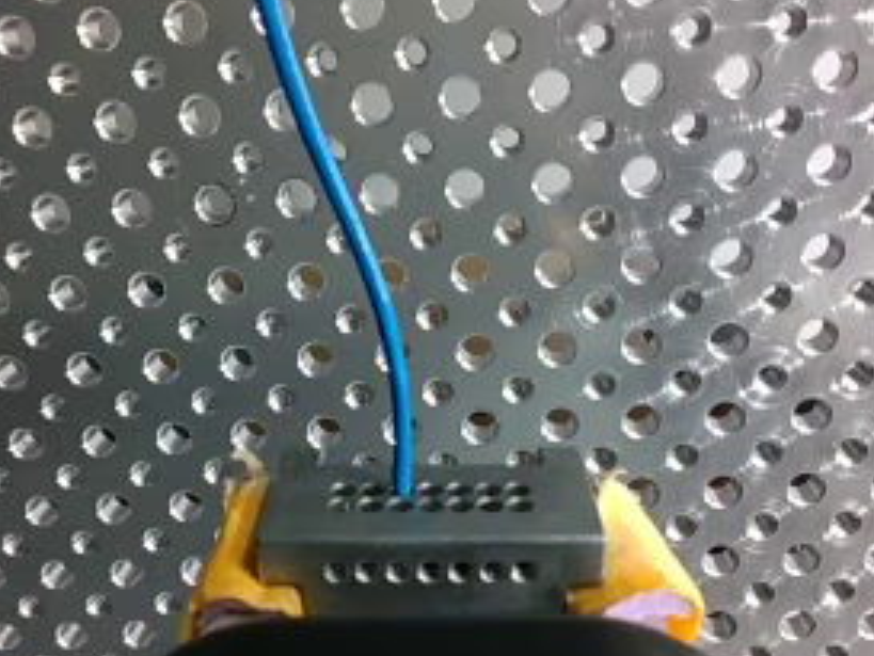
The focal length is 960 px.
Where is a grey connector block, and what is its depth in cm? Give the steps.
Location: (481, 545)
Endpoints: (260, 535), (603, 531)
Span in pixels = √((603 - 260)² + (535 - 531)²) = 343 px
Actual span ≈ 4.1 cm
Distance from the camera = focal length · actual span / span in pixels = 960 · 4.1 / 343 = 11.5 cm
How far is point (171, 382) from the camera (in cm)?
24.7
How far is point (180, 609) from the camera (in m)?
0.27
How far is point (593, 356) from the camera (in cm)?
23.5
